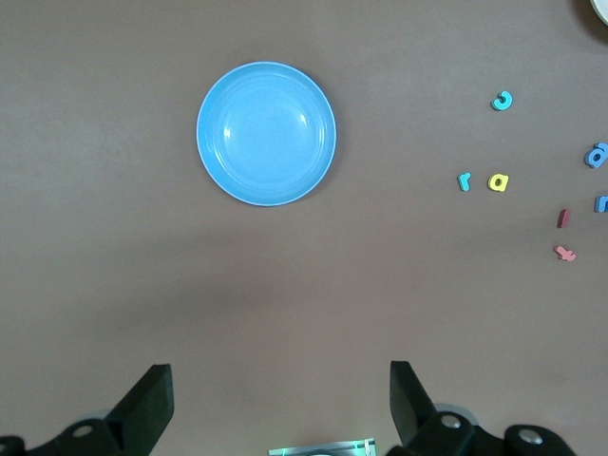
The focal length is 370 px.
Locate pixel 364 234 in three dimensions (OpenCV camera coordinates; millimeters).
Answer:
(89, 3, 571)

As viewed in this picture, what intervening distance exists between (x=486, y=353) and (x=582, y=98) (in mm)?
419

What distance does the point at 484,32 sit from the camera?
0.506m

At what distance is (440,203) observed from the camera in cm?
56.0

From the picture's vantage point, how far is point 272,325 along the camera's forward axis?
0.608 metres

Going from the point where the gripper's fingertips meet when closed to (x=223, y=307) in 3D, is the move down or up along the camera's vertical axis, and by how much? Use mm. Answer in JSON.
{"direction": "down", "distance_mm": 61}

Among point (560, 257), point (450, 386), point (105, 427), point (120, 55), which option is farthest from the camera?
point (450, 386)

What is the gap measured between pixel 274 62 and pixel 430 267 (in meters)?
0.388

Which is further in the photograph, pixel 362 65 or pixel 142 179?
pixel 142 179

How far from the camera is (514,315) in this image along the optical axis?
23.64 inches

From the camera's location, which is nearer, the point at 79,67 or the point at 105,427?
the point at 105,427

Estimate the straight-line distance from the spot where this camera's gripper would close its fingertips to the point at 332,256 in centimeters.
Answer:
41.9

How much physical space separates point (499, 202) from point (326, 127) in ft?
0.944

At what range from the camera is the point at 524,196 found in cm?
55.7

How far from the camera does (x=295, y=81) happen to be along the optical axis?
20.13 inches

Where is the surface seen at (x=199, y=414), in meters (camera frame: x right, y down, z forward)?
(-0.190, 0.324, 0.649)

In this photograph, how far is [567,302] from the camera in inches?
23.41

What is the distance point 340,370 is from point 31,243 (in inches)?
21.38

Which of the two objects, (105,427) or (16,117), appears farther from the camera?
(16,117)

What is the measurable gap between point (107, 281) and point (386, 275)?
0.449 meters

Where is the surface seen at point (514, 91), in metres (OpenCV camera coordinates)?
(0.297, -0.201, 0.523)

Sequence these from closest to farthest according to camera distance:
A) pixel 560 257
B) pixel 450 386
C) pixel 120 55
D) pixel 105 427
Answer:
pixel 105 427
pixel 120 55
pixel 560 257
pixel 450 386

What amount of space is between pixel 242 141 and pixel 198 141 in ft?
0.206

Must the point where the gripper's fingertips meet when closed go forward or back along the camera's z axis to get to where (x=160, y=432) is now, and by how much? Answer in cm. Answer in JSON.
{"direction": "back", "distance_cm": 2.9}

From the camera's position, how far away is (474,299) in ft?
1.951

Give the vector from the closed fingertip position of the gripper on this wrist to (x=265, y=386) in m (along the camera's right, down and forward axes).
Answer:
(-0.061, 0.204, 0.470)

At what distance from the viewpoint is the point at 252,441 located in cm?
66.1
